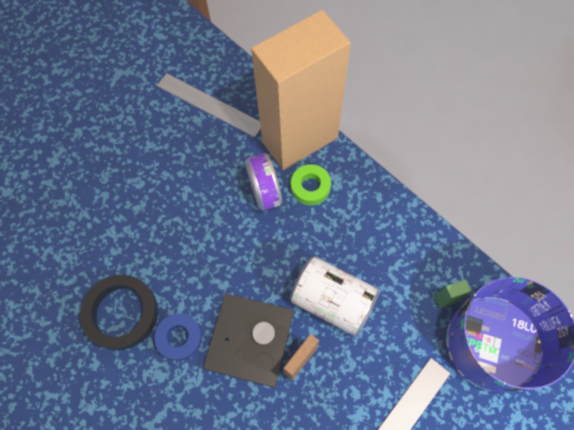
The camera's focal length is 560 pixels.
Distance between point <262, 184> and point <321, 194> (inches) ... 4
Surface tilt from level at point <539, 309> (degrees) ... 88
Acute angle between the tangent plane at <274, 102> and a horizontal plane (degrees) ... 90
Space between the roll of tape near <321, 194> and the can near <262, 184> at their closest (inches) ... 1
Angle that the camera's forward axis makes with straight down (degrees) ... 21
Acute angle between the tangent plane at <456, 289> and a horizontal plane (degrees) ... 1
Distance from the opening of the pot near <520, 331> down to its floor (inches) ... 4
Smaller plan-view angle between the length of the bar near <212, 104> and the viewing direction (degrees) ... 57
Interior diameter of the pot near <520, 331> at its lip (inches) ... 5
